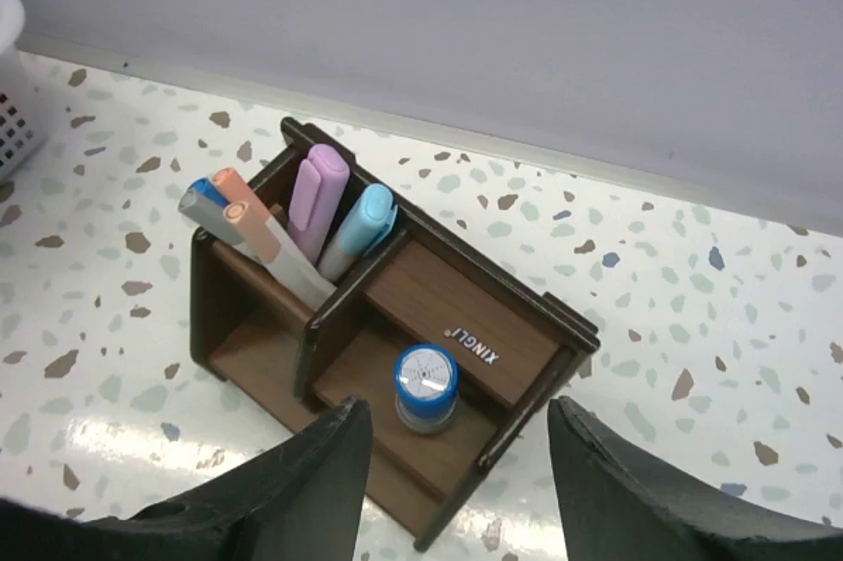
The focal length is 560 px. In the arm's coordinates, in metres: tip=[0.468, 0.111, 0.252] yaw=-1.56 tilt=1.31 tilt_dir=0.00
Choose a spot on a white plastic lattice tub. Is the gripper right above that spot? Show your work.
White plastic lattice tub: pixel (23, 128)
Spot straight below the gripper: (439, 497)
Gap right in the image ≈ -0.313 m
Gap up in the image ≈ 0.264 m
Image right, in the arm's axes = (cos(yaw), sin(yaw)) = (cos(-1.56), sin(-1.56)) = (0.011, -1.000)
Image up, in the arm's axes = (-sin(yaw), cos(yaw)) = (1.000, 0.011)
Move = gap right × image right + gap up × image up = -0.313 × (0.011, -1.000) + 0.264 × (1.000, 0.011) = (0.261, 0.316) m
Target = tip + move = (0.468, 0.111) + (0.261, 0.316) = (0.729, 0.427) m
Length of the move = √(0.261² + 0.316²) = 0.410 m
Lined up (within 0.02 m)? 0.410 ≥ 0.02, so no
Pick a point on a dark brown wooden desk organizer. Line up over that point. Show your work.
Dark brown wooden desk organizer: pixel (425, 285)
Spot straight below the gripper: (439, 497)
Gap right in the image ≈ -0.011 m
Gap up in the image ≈ 0.095 m
Image right, in the arm's axes = (cos(yaw), sin(yaw)) = (cos(-1.56), sin(-1.56)) = (0.011, -1.000)
Image up, in the arm's axes = (-sin(yaw), cos(yaw)) = (1.000, 0.011)
Move = gap right × image right + gap up × image up = -0.011 × (0.011, -1.000) + 0.095 × (1.000, 0.011) = (0.095, 0.012) m
Target = tip + move = (0.468, 0.111) + (0.095, 0.012) = (0.563, 0.123) m
Length of the move = √(0.095² + 0.012²) = 0.096 m
Lined up before the move (within 0.02 m)? 0.096 ≥ 0.02, so no
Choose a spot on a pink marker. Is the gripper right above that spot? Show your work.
Pink marker: pixel (320, 182)
Spot straight below the gripper: (439, 497)
Gap right in the image ≈ -0.063 m
Gap up in the image ≈ 0.134 m
Image right, in the arm's axes = (cos(yaw), sin(yaw)) = (cos(-1.56), sin(-1.56)) = (0.011, -1.000)
Image up, in the arm's axes = (-sin(yaw), cos(yaw)) = (1.000, 0.011)
Move = gap right × image right + gap up × image up = -0.063 × (0.011, -1.000) + 0.134 × (1.000, 0.011) = (0.133, 0.064) m
Target = tip + move = (0.468, 0.111) + (0.133, 0.064) = (0.601, 0.175) m
Length of the move = √(0.133² + 0.064²) = 0.148 m
Lined up (within 0.02 m)? 0.148 ≥ 0.02, so no
